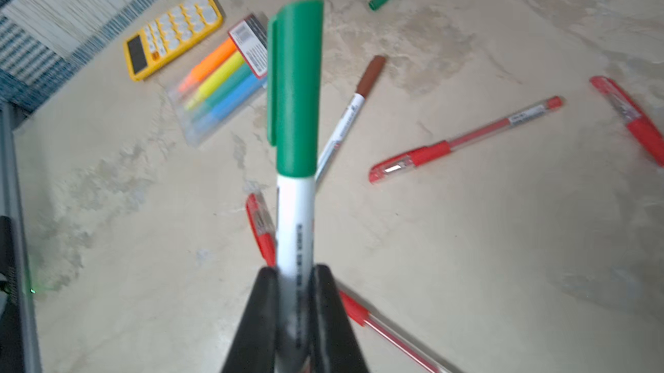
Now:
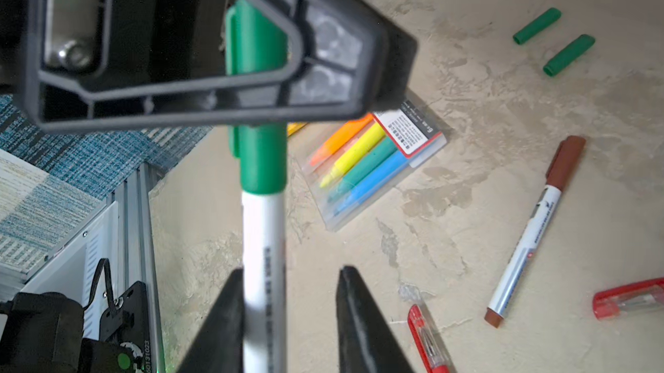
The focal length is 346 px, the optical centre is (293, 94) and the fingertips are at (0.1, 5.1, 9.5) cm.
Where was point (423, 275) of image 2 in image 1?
[262, 172]
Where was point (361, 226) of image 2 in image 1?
[218, 140]
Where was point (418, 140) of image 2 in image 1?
[268, 64]
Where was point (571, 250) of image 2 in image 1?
[365, 140]
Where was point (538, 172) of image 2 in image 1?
[352, 85]
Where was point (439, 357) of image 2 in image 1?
[265, 228]
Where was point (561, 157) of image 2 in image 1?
[368, 72]
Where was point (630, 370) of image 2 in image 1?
[384, 212]
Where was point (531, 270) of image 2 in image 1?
[337, 156]
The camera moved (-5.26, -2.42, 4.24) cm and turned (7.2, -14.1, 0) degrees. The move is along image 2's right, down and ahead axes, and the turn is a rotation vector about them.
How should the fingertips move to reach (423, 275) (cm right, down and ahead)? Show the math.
Same point in image 1: (262, 172)
Lens distortion: small
With the camera's turn undone = (262, 172) rotated by (-7.2, 14.1, 0) degrees = (348, 220)
Parallax in x = 348 − 423 = -75 px
Pixels from centre = 348 − 293 = 55 px
Depth = (focal length × move right − pixels from centre × move ahead) ÷ parallax = (346 × (-5.26) − 55 × 4.24) ÷ (-75) = (-1819.96 − 233.2) ÷ (-75) = -2053.16 ÷ (-75) = 27.4 cm
Right of the camera ≈ 10.2 cm
Down from the camera ≈ 13.3 cm
From the fingertips = (right, down, depth) − fingertips = (10.2, 13.3, 27.4) − (0.1, 5.1, 9.5) = (10.1, 8.2, 17.9) cm
Would closing now pinch that exact spot? no
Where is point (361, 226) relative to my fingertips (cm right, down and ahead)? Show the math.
Same point in image 1: (218, 140)
Lens distortion: small
With the camera's turn undone = (218, 140) rotated by (-7.2, 14.1, 0) degrees = (304, 184)
Parallax in x = 304 − 361 = -57 px
Pixels from centre = 304 − 293 = 11 px
Depth = (focal length × move right − pixels from centre × move ahead) ÷ parallax = (346 × (-5.26) − 11 × 4.24) ÷ (-57) = (-1819.96 − 46.64) ÷ (-57) = -1866.6 ÷ (-57) = 32.7 cm
Right of the camera ≈ 6.4 cm
Down from the camera ≈ 11.6 cm
From the fingertips = (right, down, depth) − fingertips = (6.4, 11.6, 32.7) − (0.1, 5.1, 9.5) = (6.3, 6.5, 23.2) cm
Would closing now pinch that exact spot? no
